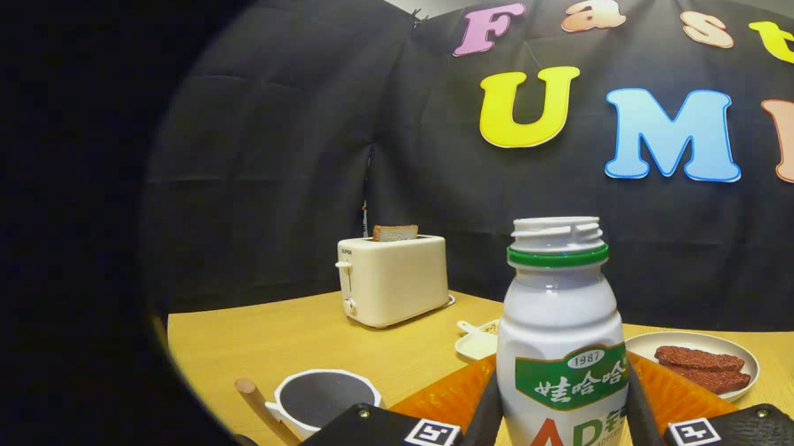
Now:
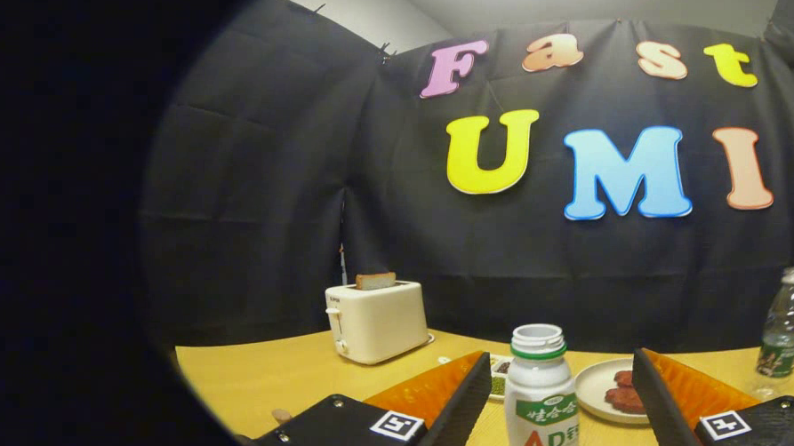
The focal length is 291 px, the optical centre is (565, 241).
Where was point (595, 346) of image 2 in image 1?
[632, 316]
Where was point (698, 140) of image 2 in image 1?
[746, 109]
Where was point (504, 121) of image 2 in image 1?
[543, 76]
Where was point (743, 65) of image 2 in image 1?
[789, 43]
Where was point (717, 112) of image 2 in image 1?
[766, 84]
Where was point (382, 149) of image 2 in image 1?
[412, 106]
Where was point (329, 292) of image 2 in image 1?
[341, 244]
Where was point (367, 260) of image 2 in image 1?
[391, 217]
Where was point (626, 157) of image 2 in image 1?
[672, 117]
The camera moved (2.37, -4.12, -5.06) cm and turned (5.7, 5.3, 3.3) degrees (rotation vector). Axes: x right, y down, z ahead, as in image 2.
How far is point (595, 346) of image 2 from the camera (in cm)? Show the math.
Match in image 1: (632, 316)
Lens distortion: too large to triangulate
Estimated depth ≈ 69.9 cm
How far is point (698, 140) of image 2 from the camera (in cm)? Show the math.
Match in image 1: (746, 109)
Lens distortion: too large to triangulate
Estimated depth ≈ 68.1 cm
